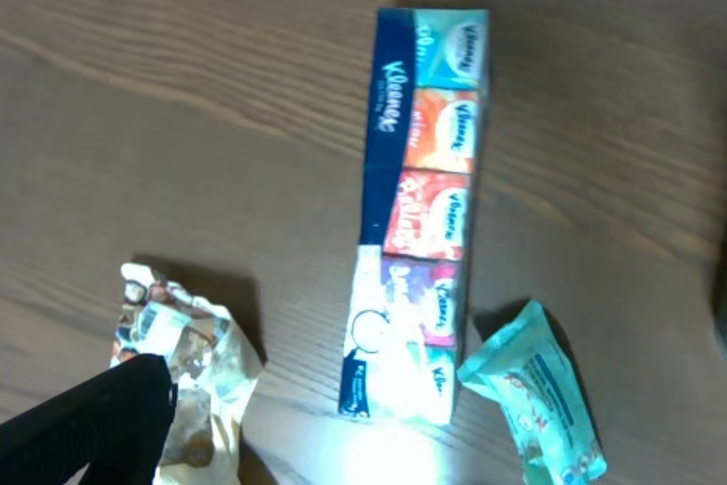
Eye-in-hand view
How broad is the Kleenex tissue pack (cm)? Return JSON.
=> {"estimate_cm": 6.9}
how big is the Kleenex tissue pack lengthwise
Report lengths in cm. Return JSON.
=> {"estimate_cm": 26.3}
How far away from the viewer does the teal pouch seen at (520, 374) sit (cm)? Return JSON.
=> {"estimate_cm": 31.8}
